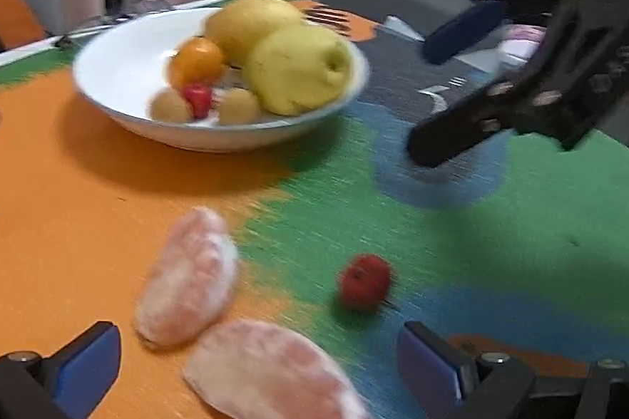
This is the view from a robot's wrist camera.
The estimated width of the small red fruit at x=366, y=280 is 2 cm.
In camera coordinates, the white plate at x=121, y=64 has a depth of 38 cm.
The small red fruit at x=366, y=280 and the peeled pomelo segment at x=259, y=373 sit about 7 cm from each other.
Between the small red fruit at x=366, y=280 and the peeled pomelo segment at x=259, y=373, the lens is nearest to the peeled pomelo segment.
